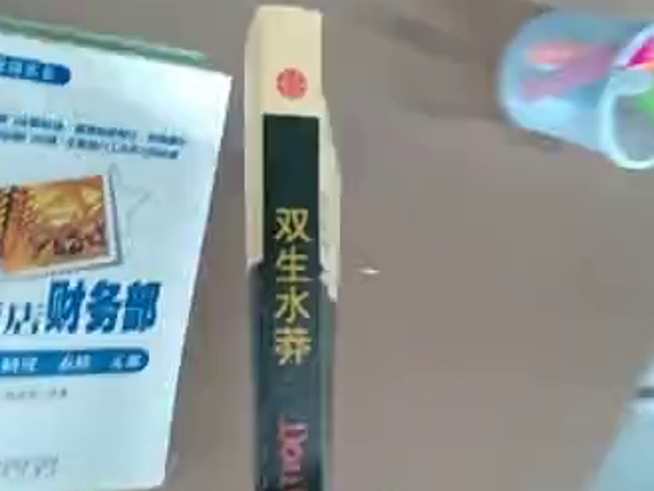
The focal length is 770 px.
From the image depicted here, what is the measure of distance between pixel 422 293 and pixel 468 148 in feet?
0.360

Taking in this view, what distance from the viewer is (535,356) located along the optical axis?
25.89 inches

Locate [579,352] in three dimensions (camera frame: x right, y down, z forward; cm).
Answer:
(22.9, 9.8, 68.8)

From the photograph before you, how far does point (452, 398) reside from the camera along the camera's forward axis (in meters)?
0.622

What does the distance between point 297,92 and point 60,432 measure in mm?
336

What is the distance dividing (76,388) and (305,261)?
0.315 metres

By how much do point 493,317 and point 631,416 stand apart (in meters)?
0.266

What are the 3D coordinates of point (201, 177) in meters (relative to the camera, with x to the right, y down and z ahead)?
(-0.063, -0.034, 0.395)

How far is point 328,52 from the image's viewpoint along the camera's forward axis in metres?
0.460

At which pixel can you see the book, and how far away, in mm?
(289, 309), 126 mm

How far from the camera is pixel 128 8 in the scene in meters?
0.396

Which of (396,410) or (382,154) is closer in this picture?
(382,154)

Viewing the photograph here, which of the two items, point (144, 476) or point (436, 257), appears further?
point (436, 257)

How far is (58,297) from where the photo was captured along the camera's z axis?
38.2cm

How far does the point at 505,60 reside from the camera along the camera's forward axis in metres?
0.527

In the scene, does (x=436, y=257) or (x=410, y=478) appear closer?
(x=436, y=257)

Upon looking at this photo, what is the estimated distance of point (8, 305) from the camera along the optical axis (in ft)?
1.217

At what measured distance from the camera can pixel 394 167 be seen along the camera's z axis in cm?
51.3
